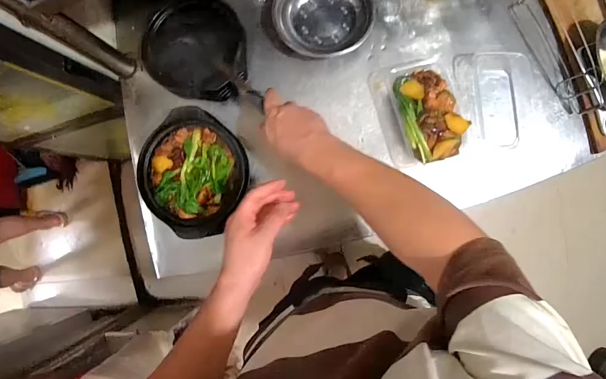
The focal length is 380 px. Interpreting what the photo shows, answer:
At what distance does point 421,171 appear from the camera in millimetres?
567

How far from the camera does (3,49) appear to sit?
36.3 centimetres

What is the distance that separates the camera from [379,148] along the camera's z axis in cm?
59.1

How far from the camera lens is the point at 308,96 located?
0.604 m

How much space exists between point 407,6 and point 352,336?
53.8 cm

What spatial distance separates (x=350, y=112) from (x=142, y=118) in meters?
0.372

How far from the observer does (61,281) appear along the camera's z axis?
1425 mm

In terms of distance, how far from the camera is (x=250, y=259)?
0.414 m

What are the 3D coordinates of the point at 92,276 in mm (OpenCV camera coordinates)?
(-895, 400, 1410)

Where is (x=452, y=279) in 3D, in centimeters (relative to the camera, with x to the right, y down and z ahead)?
(12.7, 7.9, 29.5)

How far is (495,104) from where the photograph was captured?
1.886 ft

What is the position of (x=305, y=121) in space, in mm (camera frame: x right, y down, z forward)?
(3, -86, 471)

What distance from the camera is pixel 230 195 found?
0.564 m

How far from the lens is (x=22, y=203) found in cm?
146.7
